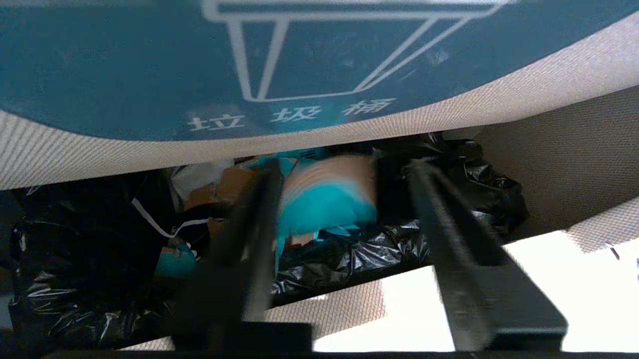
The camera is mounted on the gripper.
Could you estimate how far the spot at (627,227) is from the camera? Close to 15.5 cm.
